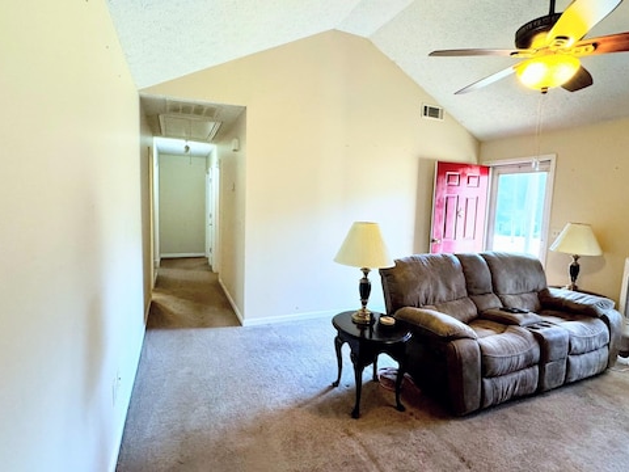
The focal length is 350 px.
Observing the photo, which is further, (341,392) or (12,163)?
(341,392)

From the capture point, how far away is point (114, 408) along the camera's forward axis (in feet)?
6.25

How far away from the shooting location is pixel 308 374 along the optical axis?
2.88 meters

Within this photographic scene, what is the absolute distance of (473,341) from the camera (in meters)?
2.33

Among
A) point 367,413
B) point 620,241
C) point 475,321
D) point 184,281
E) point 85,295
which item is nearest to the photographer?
point 85,295

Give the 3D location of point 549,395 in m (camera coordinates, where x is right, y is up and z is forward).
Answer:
(1.79, -1.21, 2.63)

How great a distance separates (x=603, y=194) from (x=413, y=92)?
2452mm

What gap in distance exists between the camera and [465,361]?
2248 millimetres

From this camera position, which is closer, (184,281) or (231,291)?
(231,291)

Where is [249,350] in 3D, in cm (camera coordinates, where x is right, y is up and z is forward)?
(-61, -108, 329)

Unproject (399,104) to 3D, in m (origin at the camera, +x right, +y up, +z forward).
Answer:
(1.10, 1.70, 4.50)

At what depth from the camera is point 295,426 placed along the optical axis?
2.20 metres

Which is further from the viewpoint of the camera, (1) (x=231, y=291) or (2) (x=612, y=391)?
(1) (x=231, y=291)

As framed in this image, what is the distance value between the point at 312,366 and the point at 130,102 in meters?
2.57

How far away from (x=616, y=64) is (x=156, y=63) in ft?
12.7

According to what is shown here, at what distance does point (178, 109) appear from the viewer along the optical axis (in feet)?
12.5

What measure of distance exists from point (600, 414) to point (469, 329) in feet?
3.55

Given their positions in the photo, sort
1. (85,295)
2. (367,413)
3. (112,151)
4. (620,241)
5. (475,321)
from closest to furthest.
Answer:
(85,295) < (112,151) < (367,413) < (475,321) < (620,241)

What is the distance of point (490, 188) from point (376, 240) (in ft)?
11.5

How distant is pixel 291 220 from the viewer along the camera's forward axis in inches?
158

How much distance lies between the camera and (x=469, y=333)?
93.3 inches

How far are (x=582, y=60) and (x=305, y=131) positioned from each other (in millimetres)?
2676

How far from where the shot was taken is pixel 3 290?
739 mm
